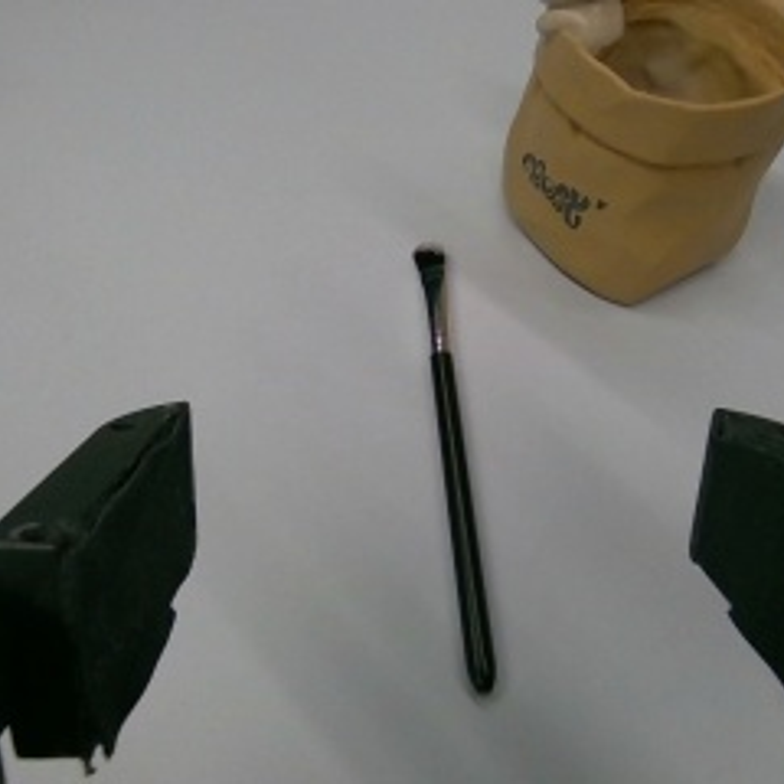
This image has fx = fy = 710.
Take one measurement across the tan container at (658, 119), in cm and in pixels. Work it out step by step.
Real size ≈ 7.3 cm
Edges: (534, 73), (756, 184)
Size in pixels = √((756 - 534)² + (184 - 73)²) = 248 px
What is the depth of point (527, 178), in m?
0.24
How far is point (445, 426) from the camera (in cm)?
21.3
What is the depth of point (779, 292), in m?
0.24
